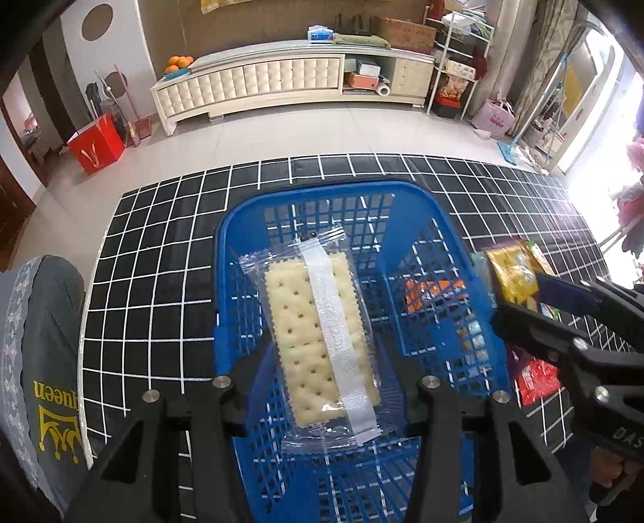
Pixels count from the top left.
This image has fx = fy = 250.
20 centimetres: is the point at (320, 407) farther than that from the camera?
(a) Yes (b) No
b

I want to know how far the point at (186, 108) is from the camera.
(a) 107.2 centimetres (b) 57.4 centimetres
a

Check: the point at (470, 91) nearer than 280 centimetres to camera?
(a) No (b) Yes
b

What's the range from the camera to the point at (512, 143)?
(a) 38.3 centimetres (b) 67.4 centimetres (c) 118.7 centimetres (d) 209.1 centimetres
c

